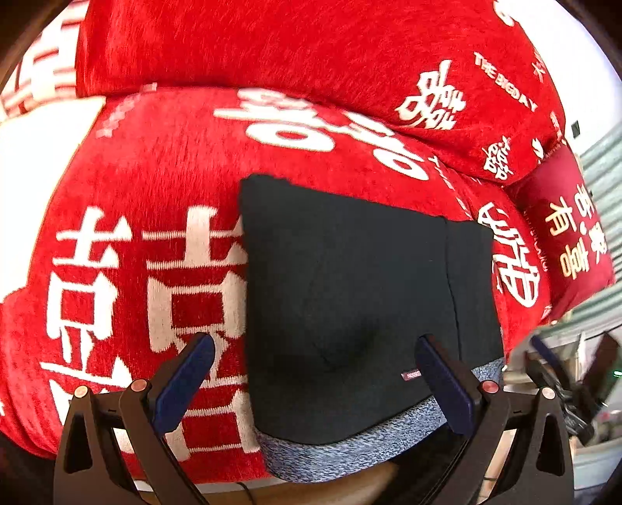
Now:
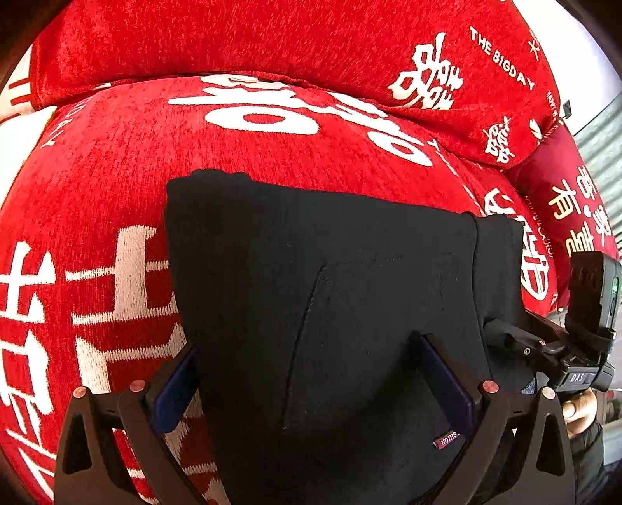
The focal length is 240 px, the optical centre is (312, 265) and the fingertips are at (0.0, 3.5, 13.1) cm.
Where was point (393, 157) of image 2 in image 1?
[392, 171]
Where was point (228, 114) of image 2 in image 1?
[263, 129]
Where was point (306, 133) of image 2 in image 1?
[324, 150]
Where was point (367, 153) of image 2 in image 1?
[371, 168]
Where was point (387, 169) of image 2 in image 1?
[386, 181]
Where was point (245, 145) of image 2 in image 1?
[278, 156]
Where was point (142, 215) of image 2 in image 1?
[206, 199]
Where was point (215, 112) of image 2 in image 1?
[253, 127]
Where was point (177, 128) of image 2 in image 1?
[225, 137]
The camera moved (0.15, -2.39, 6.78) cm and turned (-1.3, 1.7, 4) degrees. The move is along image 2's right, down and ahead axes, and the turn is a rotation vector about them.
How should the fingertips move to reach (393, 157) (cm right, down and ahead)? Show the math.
In image 1: (392, 171)
Lens distortion: noticeable, but triangulation still works here
With the camera's turn undone = (392, 171) rotated by (1.3, -1.7, -4) degrees = (378, 160)
Parallax in x = 378 - 393 = -15 px
Pixels from centre = 378 - 312 = 66 px
Depth = (focal length * move right - pixels from centre * move ahead) / parallax = (240 * 0.15 - 66 * 6.78) / (-15) = (36 - 447.48) / (-15) = -411.48 / (-15) = 27.4 cm
Right of the camera: about 10.3 cm
Down from the camera: about -13.9 cm
From the fingertips = (right, down, depth) - fingertips = (10.3, -13.9, 27.4) - (0.0, 3.5, 13.1) = (10.3, -17.4, 14.3) cm
Would closing now pinch that exact spot? no
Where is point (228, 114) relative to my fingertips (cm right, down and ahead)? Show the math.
In image 1: (263, 129)
Lens distortion: too large to triangulate
Depth: about 19.6 cm
Right of the camera: about -8.5 cm
Down from the camera: about -15.3 cm
From the fingertips = (right, down, depth) - fingertips = (-8.5, -15.3, 19.6) - (0.0, 3.5, 13.1) = (-8.5, -18.8, 6.5) cm
Would closing now pinch that exact spot? no
